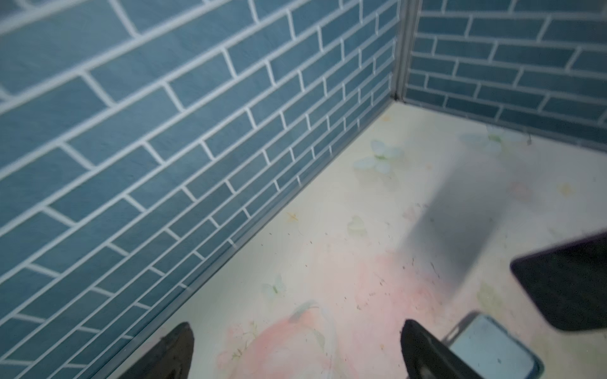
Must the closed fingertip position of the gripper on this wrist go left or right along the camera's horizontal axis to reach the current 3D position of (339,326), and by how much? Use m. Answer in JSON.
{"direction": "right", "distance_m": 0.070}

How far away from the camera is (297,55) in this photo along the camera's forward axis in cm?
37.1

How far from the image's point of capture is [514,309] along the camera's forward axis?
29.8 centimetres

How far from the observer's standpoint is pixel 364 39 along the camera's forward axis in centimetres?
47.0

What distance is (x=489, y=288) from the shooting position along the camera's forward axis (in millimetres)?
318

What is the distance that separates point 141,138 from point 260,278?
0.924ft

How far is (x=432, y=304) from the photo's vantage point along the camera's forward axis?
32.2cm

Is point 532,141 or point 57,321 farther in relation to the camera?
point 532,141

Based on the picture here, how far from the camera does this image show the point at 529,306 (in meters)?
0.30

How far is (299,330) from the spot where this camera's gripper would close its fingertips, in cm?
28.3

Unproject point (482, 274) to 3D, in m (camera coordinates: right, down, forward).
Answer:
(0.292, 0.098, 0.330)

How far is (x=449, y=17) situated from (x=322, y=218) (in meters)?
0.52

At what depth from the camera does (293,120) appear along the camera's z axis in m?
0.43

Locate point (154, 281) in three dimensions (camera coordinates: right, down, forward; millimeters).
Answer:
(-255, 125, 384)

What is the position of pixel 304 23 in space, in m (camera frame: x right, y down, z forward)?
(0.015, -0.286, 0.355)

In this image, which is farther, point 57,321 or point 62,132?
point 57,321

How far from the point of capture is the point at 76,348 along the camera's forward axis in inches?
13.41

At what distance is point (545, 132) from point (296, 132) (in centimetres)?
56.2

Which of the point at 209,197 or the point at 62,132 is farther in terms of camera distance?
the point at 209,197

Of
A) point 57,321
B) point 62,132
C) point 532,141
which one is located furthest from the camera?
point 532,141

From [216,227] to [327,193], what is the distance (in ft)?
0.82

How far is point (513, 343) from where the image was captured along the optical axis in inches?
10.99

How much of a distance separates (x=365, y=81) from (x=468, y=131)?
10.54 inches

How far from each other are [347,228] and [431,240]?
0.15 metres

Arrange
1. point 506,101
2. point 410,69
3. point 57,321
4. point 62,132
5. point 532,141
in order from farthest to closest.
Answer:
point 410,69
point 506,101
point 532,141
point 57,321
point 62,132

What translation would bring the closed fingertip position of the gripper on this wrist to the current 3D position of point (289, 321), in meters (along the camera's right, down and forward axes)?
(-0.009, 0.127, 0.259)

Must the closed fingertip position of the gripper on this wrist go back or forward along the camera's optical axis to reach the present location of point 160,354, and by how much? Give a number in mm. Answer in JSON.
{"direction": "back", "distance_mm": 21}
